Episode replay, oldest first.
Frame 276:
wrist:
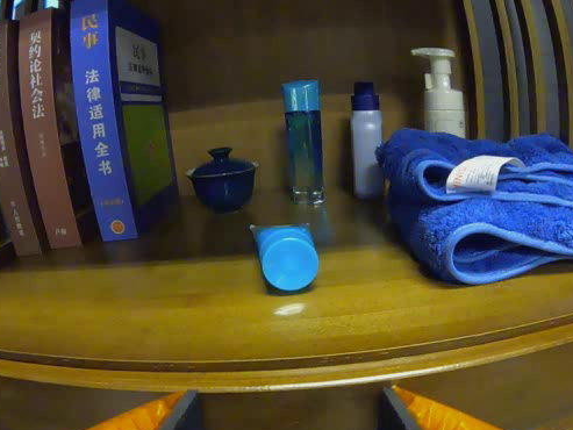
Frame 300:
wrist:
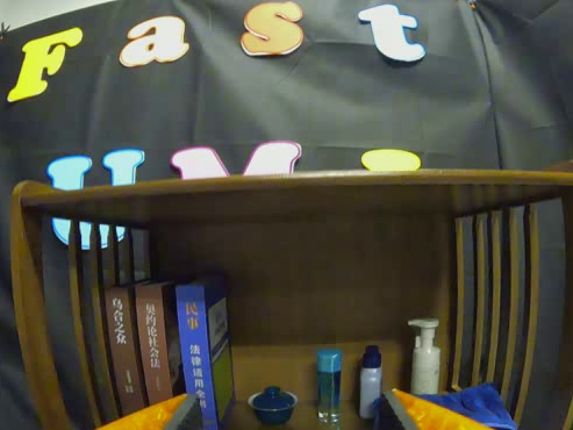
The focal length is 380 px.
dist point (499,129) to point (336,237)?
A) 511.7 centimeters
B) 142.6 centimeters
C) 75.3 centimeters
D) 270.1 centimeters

C

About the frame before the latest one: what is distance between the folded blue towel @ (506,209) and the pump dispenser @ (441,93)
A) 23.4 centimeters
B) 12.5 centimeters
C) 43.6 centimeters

A

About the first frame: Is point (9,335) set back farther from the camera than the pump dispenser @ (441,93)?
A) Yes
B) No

B

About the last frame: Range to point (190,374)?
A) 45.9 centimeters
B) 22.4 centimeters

A

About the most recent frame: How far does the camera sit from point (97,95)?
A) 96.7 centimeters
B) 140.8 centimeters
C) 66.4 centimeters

A

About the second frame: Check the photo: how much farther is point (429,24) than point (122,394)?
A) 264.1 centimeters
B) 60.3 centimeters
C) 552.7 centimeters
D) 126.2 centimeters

B

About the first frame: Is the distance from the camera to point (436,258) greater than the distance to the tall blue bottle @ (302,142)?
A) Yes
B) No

B

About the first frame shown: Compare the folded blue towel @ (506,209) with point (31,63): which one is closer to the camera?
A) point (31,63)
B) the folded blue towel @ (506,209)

B

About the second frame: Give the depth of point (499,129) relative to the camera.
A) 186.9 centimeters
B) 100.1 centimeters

B

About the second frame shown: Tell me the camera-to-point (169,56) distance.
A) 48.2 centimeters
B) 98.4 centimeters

B

